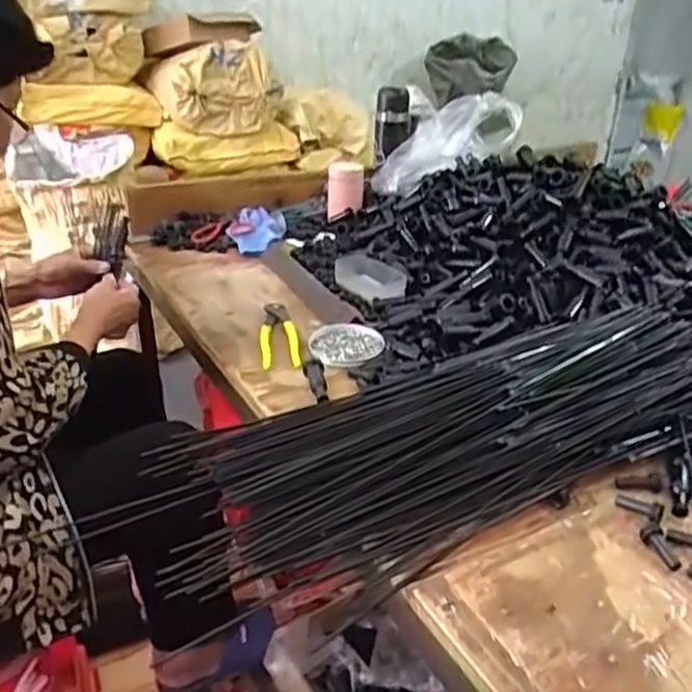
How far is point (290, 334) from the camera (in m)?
0.848
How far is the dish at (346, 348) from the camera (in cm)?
83.1
